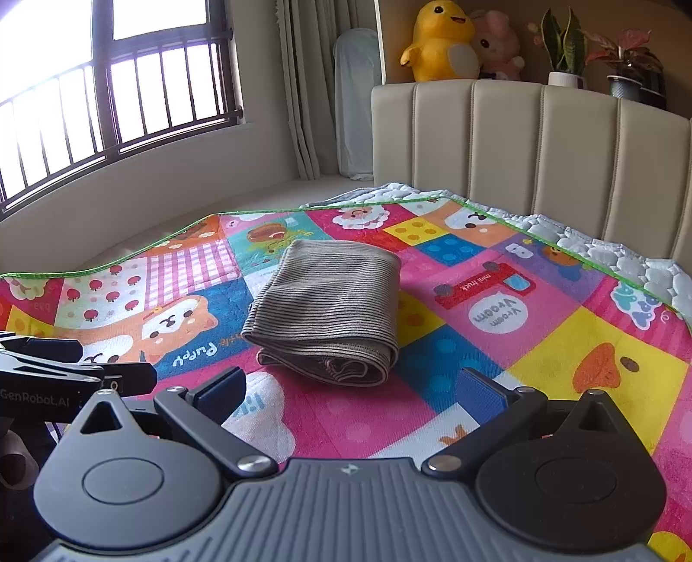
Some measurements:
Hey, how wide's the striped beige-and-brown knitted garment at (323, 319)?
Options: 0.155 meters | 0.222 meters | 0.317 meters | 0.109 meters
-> 0.155 meters
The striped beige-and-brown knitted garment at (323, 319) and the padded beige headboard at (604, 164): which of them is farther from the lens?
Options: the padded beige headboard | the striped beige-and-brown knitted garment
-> the padded beige headboard
